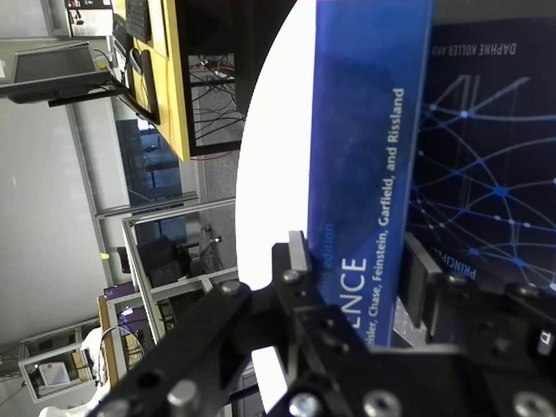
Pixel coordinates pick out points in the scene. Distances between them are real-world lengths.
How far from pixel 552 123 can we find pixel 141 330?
3.247 metres

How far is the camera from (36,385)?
401.9 centimetres

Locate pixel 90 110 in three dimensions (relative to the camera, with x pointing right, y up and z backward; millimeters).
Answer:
(-1732, 906, -3624)

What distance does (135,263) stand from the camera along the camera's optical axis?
2.097m

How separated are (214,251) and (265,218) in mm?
3220

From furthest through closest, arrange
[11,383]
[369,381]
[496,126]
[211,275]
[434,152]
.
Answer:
1. [11,383]
2. [211,275]
3. [434,152]
4. [496,126]
5. [369,381]

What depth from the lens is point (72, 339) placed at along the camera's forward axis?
4232 millimetres

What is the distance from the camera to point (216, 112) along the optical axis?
2.513 meters

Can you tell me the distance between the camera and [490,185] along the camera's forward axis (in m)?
0.230

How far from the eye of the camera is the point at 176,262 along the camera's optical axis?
3655 mm

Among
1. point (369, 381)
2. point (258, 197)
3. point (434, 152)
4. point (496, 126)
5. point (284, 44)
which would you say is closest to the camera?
point (369, 381)

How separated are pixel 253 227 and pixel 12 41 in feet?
11.121

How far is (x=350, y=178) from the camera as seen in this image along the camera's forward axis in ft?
0.444

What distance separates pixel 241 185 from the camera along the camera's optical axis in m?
0.800

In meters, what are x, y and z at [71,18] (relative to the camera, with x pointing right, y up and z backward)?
(-1.159, 1.066, -2.207)

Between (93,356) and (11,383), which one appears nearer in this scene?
(93,356)

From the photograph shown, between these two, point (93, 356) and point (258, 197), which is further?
point (93, 356)

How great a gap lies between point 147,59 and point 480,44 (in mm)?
1430

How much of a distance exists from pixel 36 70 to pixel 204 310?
6.555ft

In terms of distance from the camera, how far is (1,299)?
3818 mm

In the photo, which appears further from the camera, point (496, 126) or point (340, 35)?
point (496, 126)

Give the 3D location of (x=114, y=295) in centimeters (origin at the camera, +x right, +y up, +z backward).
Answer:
(-118.0, -63.1, -285.0)

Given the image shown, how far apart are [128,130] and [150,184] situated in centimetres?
59.3
